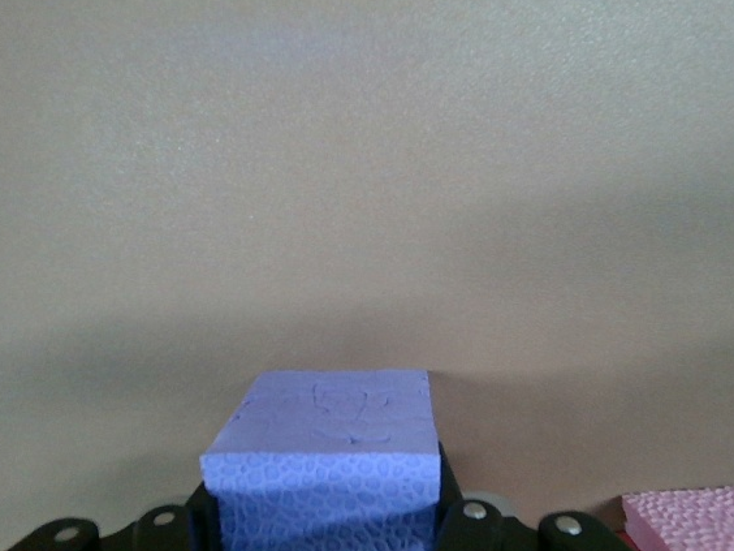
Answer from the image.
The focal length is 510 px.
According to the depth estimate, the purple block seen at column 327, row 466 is 12 cm from the camera.
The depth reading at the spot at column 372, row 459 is 11 cm.
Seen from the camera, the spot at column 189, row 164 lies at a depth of 17 cm.
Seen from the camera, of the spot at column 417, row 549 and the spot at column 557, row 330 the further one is the spot at column 557, row 330.
